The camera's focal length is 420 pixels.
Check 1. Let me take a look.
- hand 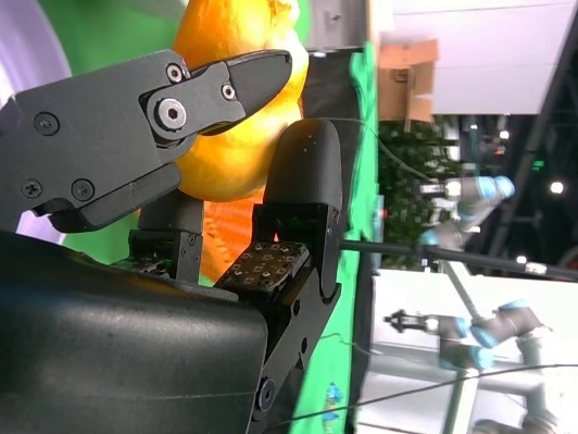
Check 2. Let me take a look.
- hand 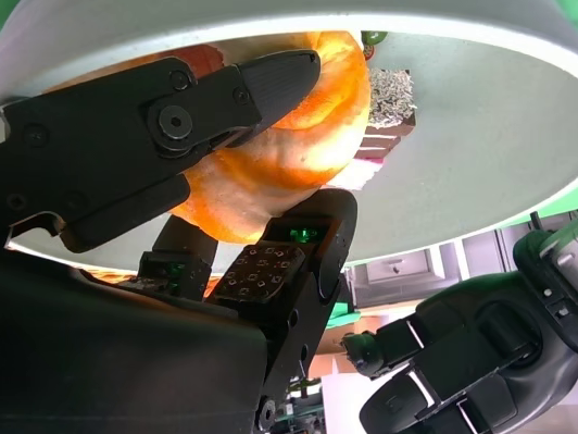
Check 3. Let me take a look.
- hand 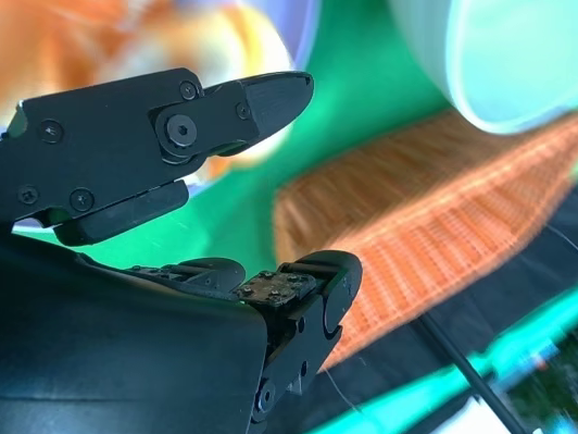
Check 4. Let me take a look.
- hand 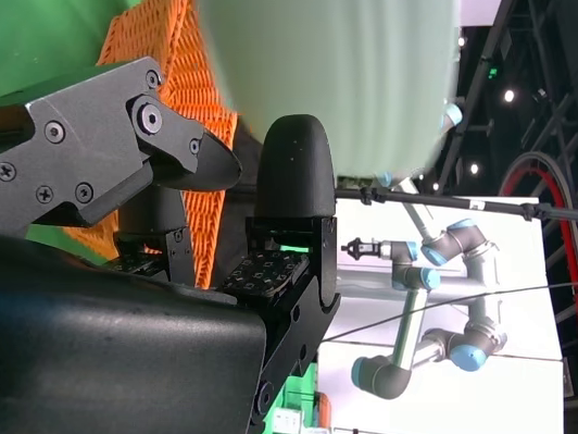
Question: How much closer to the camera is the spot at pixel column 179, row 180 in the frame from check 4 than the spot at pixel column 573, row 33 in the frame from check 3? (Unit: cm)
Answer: 11 centimeters

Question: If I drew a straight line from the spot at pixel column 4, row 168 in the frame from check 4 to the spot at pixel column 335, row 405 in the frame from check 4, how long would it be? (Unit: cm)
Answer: 191 centimeters

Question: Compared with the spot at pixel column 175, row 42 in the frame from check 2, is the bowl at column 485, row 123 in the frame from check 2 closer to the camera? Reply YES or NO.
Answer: NO

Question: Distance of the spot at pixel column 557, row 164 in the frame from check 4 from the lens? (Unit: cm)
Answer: 408 centimeters

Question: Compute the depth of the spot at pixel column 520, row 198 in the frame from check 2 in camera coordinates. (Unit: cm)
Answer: 17 centimeters

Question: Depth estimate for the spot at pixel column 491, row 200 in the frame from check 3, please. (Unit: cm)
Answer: 44 centimeters

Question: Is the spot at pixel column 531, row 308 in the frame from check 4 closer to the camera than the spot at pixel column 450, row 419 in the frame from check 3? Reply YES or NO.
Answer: NO

